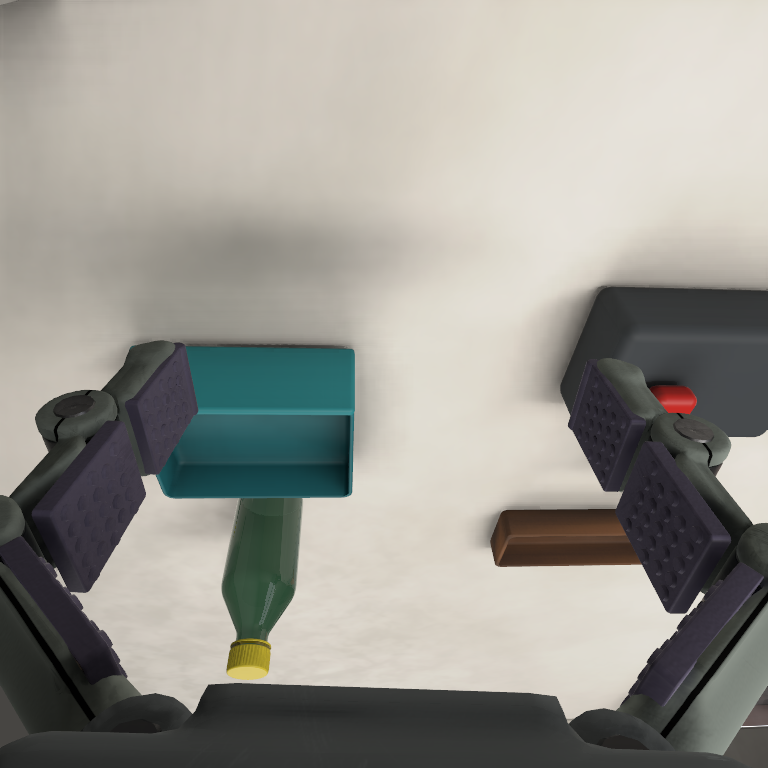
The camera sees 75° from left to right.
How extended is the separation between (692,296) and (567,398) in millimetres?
95

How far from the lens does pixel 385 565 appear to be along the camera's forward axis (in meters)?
0.536

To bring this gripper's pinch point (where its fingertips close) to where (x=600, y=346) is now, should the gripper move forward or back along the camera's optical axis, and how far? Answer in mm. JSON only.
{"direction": "forward", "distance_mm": 158}

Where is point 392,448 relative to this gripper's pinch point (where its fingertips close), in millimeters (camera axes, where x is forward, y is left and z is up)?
(262, -6, -52)

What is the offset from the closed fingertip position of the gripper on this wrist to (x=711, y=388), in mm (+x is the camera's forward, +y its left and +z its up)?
(159, -195, -3)

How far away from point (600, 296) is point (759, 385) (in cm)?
10.8

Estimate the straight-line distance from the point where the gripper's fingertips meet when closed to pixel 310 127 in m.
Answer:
0.159

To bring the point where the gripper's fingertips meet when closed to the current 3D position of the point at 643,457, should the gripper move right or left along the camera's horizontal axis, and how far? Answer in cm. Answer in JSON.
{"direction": "right", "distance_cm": 5.4}

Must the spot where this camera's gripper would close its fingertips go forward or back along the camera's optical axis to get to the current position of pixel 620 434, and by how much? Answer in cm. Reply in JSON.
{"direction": "back", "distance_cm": 2.5}

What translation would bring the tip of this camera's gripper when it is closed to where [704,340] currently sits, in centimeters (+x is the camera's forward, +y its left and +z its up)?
(13.4, -17.5, 2.4)

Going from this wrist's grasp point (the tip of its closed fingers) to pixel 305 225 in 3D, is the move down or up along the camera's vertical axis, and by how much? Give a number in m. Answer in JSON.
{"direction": "up", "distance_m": 0.085}

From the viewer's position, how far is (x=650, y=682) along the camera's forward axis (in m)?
0.067

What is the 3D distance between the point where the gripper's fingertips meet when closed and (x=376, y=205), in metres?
0.156

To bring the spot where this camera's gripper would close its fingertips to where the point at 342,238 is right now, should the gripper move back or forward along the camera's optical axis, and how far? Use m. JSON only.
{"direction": "forward", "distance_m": 0.136}

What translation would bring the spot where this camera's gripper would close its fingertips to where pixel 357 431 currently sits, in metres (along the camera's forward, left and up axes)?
(0.246, 0.021, -0.037)

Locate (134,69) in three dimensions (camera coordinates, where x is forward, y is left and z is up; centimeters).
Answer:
(21.8, 10.8, 13.6)

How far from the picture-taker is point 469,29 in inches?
8.41

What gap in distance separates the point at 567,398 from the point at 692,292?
0.319 feet

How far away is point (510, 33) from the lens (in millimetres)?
215

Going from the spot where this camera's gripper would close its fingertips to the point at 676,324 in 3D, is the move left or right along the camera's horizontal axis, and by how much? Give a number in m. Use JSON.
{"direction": "right", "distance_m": 0.159}
